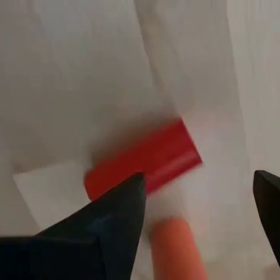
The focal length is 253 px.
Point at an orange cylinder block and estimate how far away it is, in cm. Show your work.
Position in the image: (177, 249)
Edge pixels: (151, 253), (197, 247)
Size in pixels = √((197 - 151)² + (253 - 247)²) = 46 px
Actual size ≈ 3.0 cm
Depth = focal length × actual size / size in pixels = 253 × 3.0 / 46 = 16.5 cm
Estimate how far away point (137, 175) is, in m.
0.10
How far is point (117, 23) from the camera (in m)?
0.13
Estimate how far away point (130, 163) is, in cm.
13.6
